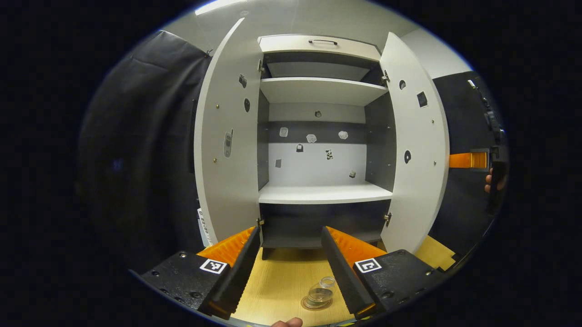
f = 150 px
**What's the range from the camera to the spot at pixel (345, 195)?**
44.3 centimetres or so.

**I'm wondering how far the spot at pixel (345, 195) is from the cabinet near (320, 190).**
Best guess: 10.7 centimetres.

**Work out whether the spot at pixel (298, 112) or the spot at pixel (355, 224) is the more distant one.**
I'd go with the spot at pixel (298, 112).

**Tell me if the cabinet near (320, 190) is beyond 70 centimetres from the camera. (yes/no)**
no

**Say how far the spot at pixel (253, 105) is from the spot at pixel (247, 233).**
Just about 37.0 centimetres.

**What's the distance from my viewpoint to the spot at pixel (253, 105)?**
Roughly 37.1 centimetres from the viewpoint.

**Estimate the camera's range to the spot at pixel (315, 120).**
Maybe 65.6 centimetres.

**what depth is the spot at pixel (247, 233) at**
Roughly 12.6 centimetres from the viewpoint.

